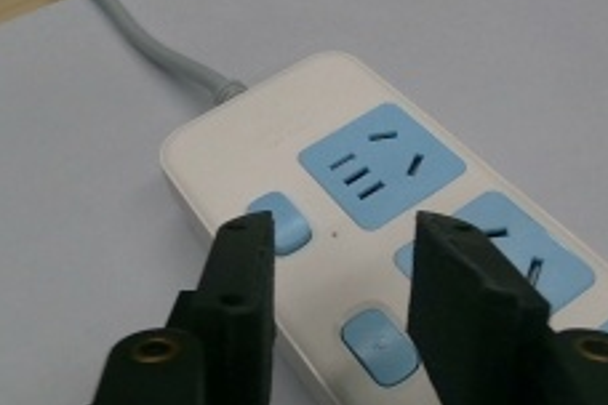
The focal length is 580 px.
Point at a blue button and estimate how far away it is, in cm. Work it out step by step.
Location: (380, 342)
Endpoints: (355, 314), (405, 376)
Size in the image = sqrt((405 - 355)^2 + (376 - 314)^2) = 80 px
True size: about 1.8 cm
Depth = focal length * true size / size in the image = 580 * 1.8 / 80 = 13.1 cm
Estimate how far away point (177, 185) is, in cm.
16.1
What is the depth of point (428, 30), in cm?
22.4
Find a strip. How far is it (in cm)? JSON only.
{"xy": [380, 177], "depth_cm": 15.2}
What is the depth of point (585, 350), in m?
0.073
